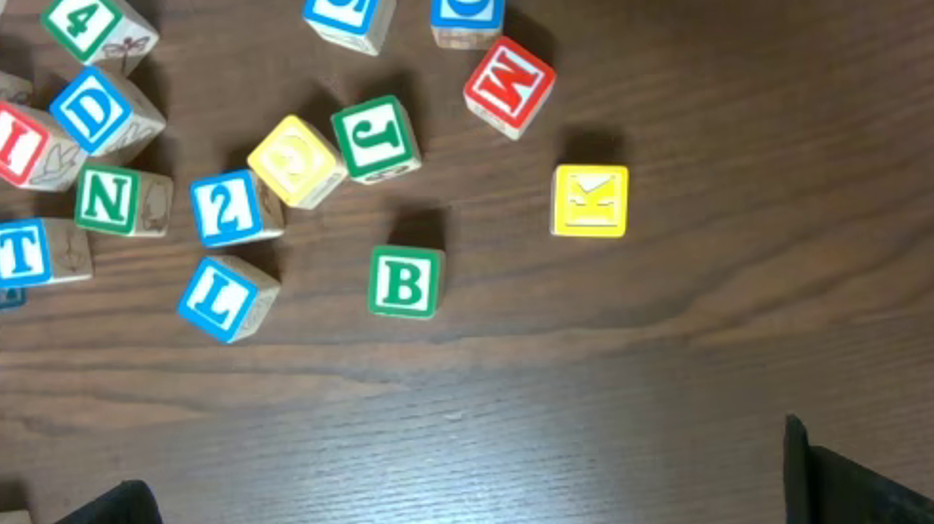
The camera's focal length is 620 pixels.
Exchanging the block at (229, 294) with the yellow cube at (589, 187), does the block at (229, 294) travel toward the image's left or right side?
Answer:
right
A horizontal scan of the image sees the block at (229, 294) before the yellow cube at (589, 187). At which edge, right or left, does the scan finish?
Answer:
right
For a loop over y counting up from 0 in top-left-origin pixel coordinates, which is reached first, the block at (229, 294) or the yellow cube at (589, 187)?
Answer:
the yellow cube
